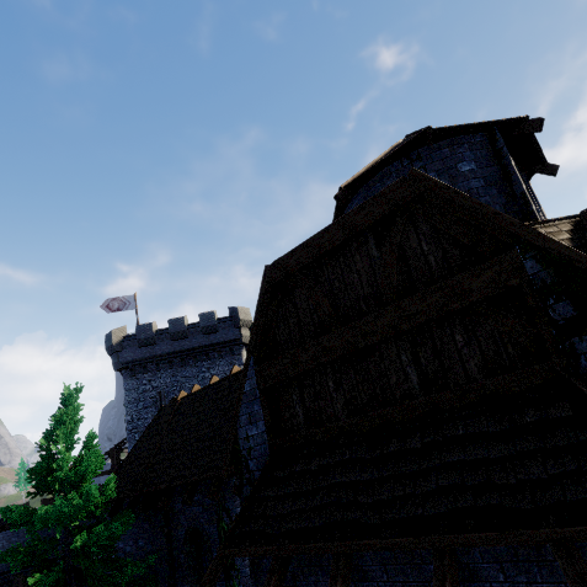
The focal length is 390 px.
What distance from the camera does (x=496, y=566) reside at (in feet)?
12.7

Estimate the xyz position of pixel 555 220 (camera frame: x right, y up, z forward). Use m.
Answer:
(5.27, 1.46, 7.54)

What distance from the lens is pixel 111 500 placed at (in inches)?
587

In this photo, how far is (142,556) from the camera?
1409 centimetres

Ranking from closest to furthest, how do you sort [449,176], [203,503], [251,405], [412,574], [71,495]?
[412,574] < [251,405] < [449,176] < [71,495] < [203,503]

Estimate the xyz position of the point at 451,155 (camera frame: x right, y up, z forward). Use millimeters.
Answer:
(3592, 3110, 8771)

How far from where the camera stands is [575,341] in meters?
3.66

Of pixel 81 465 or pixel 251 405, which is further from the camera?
pixel 81 465

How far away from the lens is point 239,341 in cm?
3353

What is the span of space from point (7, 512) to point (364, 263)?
1274 centimetres

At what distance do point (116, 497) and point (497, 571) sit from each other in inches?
575

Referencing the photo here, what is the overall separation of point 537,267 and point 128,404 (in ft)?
109

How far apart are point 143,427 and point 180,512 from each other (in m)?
20.2

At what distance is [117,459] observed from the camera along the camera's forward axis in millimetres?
34733

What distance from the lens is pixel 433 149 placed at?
8.94 metres

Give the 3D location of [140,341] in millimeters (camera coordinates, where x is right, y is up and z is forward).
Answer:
(-12193, -3932, 32950)

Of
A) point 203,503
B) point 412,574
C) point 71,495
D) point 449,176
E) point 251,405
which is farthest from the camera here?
point 203,503

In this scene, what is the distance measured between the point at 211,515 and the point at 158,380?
2244cm

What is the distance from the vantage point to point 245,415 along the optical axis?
6830 mm

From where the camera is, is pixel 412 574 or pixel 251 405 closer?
pixel 412 574

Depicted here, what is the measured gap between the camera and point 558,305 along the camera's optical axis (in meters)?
3.81

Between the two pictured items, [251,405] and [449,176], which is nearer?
[251,405]

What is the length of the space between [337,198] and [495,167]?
3.63m
